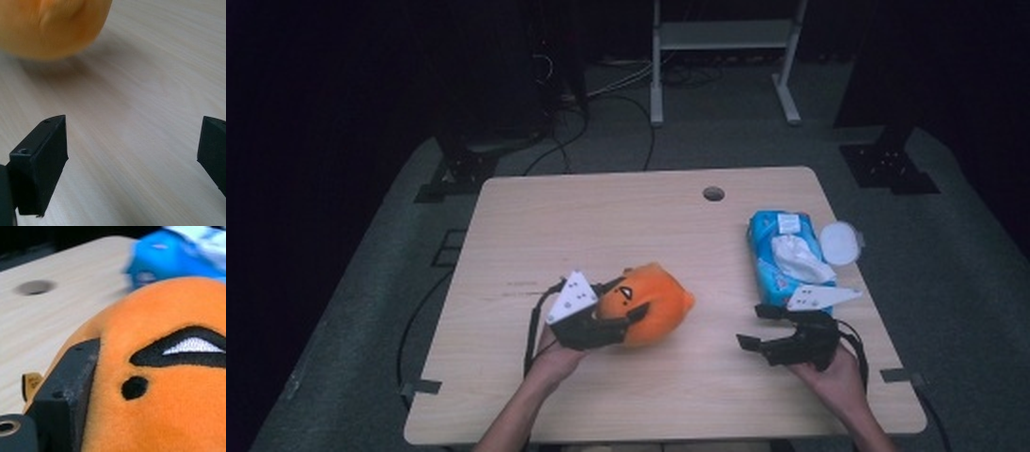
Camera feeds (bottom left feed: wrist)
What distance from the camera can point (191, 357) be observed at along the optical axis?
0.282ft

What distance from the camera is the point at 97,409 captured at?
3.27 inches

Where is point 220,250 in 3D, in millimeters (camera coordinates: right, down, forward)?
(112, -92, 347)

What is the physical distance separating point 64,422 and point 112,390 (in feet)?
0.050

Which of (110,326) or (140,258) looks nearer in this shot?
(110,326)

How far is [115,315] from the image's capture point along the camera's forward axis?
0.109 metres

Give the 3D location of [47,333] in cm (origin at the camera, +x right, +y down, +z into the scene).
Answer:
(-6.8, -0.6, 38.1)

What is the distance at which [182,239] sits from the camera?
0.390 meters

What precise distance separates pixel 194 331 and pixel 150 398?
0.92 inches

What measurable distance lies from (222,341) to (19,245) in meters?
2.349

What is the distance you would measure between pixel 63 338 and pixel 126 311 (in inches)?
10.58

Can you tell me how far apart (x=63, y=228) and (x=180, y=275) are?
1.238 meters

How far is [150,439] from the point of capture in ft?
0.239

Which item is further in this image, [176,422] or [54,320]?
[54,320]

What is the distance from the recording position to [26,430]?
0.069 metres

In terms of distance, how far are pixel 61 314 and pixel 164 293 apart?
31.4 centimetres

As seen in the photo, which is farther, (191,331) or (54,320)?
(54,320)

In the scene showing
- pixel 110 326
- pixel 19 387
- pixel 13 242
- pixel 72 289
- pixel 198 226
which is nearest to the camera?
pixel 110 326

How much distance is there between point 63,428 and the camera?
0.244 feet

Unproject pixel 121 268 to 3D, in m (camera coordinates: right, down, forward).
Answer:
(0.015, -0.108, 0.530)

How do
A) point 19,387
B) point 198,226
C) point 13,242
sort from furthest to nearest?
point 13,242
point 198,226
point 19,387

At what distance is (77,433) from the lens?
77mm

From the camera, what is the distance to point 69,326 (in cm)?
38.9
